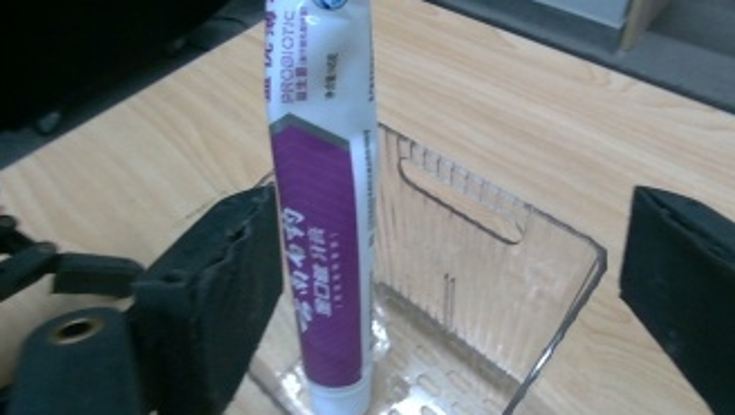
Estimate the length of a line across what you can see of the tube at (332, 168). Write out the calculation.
Physical size ≈ 3.4 cm
Opposite edges: (273, 172), (372, 166)
Apparent size = √((372 - 273)² + (172 - 166)²) = 99 px
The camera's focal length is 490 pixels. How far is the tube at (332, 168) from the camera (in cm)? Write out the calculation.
Distance from the camera = focal length × physical size / apparent size = 490 × 3.4 / 99 = 16.8 cm
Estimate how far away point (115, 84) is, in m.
1.408
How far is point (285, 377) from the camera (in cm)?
23.8
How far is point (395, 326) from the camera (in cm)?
24.8
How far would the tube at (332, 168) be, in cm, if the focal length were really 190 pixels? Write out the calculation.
Distance from the camera = focal length × physical size / apparent size = 190 × 3.4 / 99 = 6.5 cm
